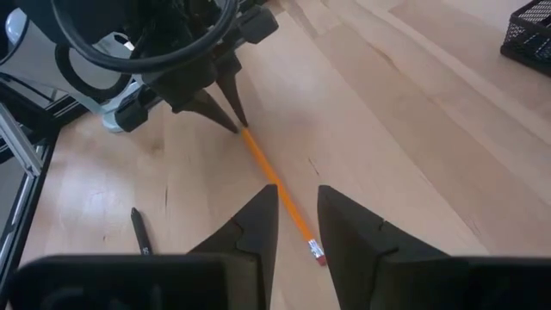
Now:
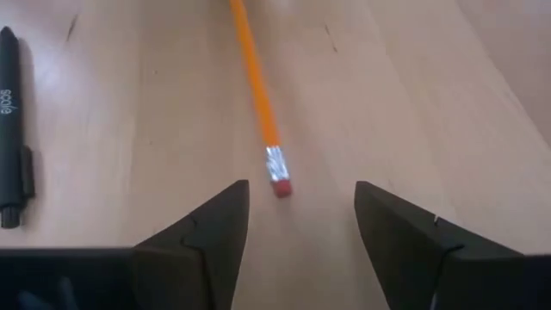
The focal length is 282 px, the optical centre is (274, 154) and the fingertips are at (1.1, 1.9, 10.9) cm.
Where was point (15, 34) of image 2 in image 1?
[138, 210]
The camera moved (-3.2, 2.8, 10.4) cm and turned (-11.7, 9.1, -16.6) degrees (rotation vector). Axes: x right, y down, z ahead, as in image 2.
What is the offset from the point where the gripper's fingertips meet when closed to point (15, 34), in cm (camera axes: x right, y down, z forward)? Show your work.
Same point in image 1: (138, 210)
Lens distortion: small
With the camera's turn undone = (138, 210) rotated by (11.7, -9.1, 16.6) degrees = (76, 103)
Parallax in y = 103 - 34 = 69 px
Pixels from centre = 103 - 154 = -51 px
Depth = (focal length * move down - pixels from centre * move ahead) / parallax = (282 * 2.8 - (-51) * 10.4) / 69 = (789.6 - (-530.4)) / 69 = 1320 / 69 = 19.1 cm
Right of the camera: about -17.7 cm
Down from the camera: about -8.2 cm
Offset = (right, down, depth) - fingertips = (-17.7, -8.2, 19.1) - (1.1, 1.9, 10.9) = (-18.8, -10.1, 8.2) cm
Would the fingertips close on that exact spot? no
